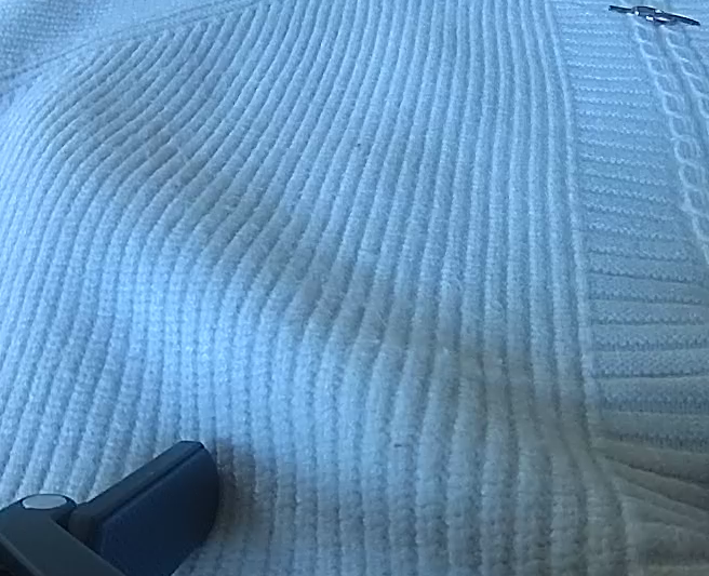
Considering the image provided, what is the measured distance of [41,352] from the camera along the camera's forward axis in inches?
6.59

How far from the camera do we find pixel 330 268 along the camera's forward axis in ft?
0.59

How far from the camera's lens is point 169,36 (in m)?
0.28

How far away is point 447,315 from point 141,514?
0.08m

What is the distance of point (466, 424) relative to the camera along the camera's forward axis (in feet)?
0.46

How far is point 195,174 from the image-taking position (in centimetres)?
21.0

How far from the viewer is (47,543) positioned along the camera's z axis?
0.09 meters

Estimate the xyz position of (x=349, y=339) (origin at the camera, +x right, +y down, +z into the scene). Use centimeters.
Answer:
(-0.1, 1.0, 15.8)

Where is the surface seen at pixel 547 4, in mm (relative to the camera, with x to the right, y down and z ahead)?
(74, -112, 300)

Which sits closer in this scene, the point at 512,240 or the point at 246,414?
the point at 246,414

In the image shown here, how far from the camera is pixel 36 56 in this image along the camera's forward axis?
10.43 inches

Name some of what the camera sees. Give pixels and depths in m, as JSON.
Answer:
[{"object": "white sweater", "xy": [386, 231], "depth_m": 0.193}]

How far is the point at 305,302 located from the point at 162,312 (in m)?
0.03

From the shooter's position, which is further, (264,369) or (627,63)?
(627,63)

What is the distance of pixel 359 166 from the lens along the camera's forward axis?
0.21 metres

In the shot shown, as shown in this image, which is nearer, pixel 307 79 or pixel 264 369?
pixel 264 369

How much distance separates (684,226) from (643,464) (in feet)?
0.26
